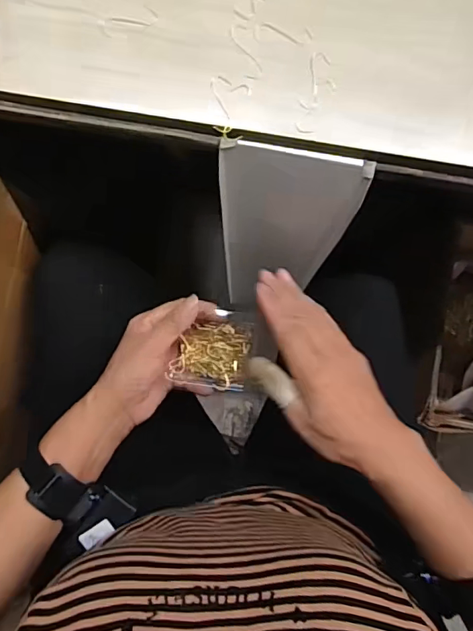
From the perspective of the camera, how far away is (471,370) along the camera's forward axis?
0.876 m

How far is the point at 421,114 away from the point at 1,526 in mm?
445

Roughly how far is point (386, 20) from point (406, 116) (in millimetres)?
71

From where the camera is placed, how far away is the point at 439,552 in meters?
0.361

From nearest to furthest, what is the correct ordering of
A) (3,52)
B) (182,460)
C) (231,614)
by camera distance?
1. (231,614)
2. (3,52)
3. (182,460)

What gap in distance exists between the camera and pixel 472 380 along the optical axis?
878mm

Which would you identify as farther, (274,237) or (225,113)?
(274,237)

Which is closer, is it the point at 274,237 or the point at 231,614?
the point at 231,614

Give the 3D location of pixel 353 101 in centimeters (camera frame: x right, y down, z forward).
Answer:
(8.5, -15.7, 37.1)

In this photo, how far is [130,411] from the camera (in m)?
0.416

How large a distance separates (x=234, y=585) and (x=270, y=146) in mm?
301

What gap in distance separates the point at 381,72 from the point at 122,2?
0.649ft

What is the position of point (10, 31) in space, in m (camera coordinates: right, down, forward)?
(-0.169, -0.211, 0.359)

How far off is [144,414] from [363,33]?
34.8 centimetres

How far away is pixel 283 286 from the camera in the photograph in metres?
0.405

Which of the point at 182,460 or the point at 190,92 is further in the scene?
the point at 182,460

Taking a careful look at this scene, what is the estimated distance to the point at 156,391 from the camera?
1.446ft

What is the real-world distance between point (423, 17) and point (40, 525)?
490 millimetres

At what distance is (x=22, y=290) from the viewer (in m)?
0.536

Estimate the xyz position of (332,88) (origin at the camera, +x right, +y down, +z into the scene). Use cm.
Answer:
(6.9, -16.6, 37.0)

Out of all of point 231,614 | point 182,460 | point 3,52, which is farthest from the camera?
point 182,460

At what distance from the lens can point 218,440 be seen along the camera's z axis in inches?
22.04

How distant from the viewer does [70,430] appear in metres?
0.392
